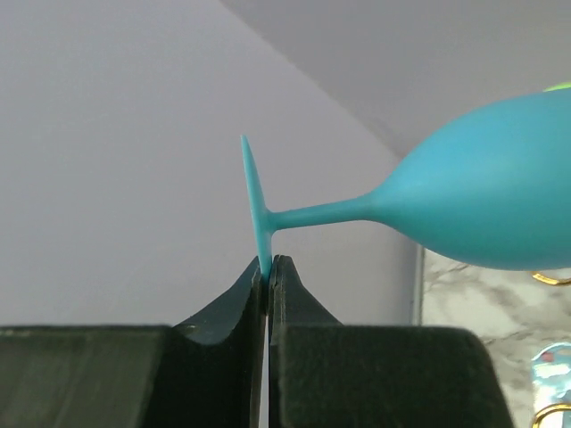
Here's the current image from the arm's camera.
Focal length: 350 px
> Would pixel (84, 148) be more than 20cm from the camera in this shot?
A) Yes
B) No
A
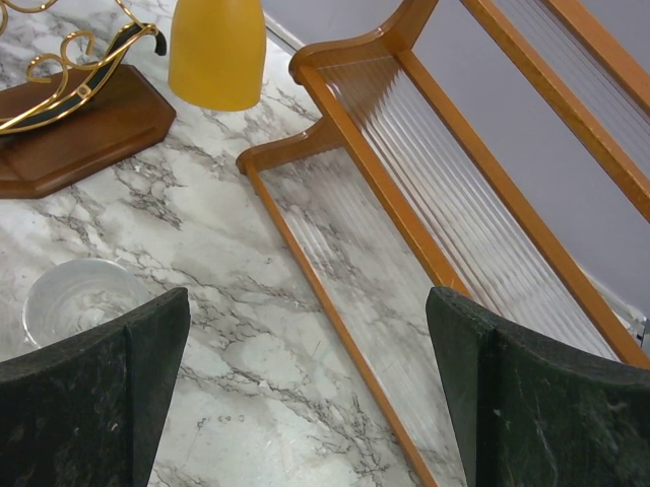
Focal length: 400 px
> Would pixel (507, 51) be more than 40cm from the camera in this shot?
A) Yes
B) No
B
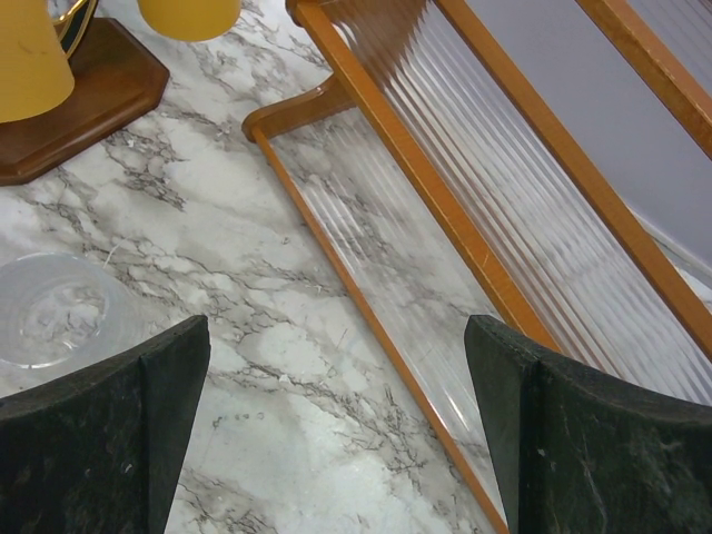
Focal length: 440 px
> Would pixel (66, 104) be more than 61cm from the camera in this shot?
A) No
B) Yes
A
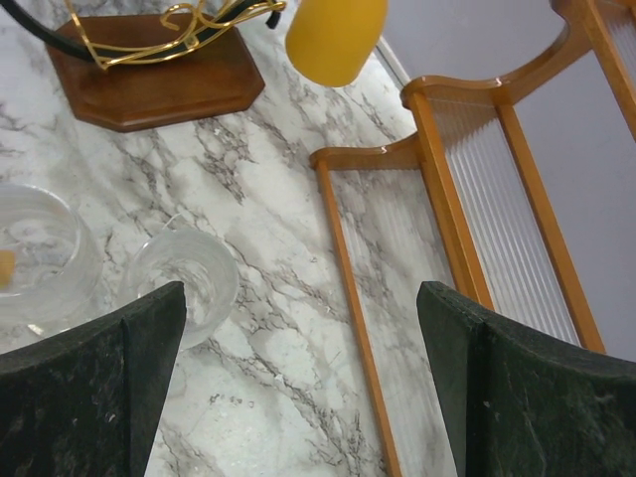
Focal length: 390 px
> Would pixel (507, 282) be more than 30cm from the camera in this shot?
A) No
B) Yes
B
